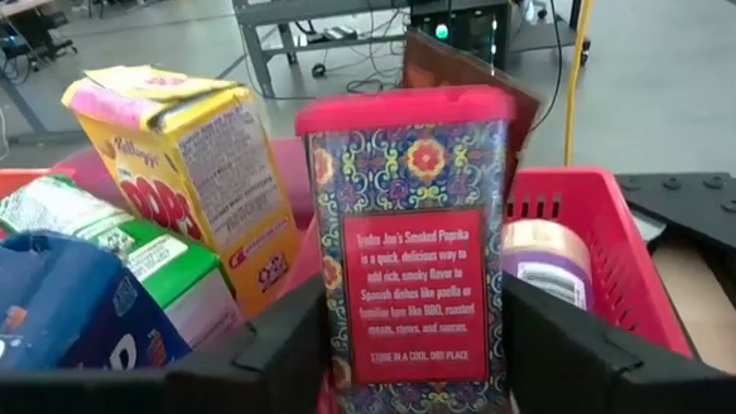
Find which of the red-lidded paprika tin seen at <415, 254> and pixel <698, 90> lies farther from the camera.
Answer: pixel <698, 90>
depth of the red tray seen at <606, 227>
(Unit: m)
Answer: 0.189 m
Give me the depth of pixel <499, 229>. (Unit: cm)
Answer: 8.4 cm
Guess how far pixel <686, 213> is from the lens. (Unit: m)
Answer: 0.214 m
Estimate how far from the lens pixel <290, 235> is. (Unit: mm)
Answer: 182 mm
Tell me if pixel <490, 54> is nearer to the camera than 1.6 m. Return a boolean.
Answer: false
